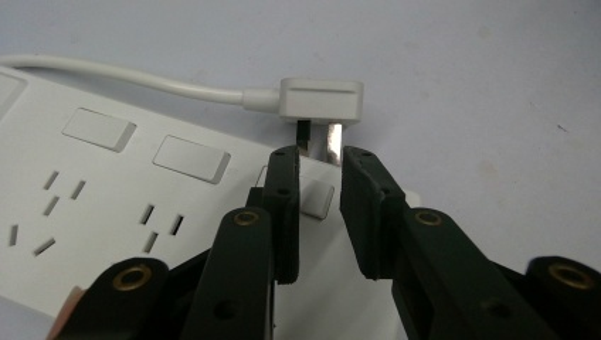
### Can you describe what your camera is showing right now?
I'm looking down at a white power strip with slotted sockets and switches, lying on a pale surface. A white plug with a cord is near its upper edge. My two dark gripper fingers reach in from the bottom of the view.

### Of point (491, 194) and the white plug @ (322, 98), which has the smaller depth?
The white plug @ (322, 98).

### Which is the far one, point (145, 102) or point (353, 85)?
Point (145, 102).

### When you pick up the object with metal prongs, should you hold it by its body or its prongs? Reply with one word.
Body

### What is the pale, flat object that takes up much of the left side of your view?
It's a white power strip.

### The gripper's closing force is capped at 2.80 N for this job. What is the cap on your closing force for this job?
2.80 N

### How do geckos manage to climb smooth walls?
Their toe pads are covered in tiny hairs that cling to surfaces.

